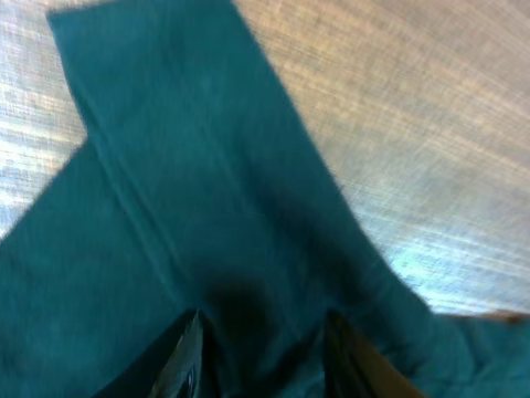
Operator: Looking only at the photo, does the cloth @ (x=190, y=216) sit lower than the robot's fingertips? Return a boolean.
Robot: false
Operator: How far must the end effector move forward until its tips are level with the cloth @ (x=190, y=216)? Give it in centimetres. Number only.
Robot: 2.3
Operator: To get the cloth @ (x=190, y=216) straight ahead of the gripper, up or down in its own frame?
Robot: up
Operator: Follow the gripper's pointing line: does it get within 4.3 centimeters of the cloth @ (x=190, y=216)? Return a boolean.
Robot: true
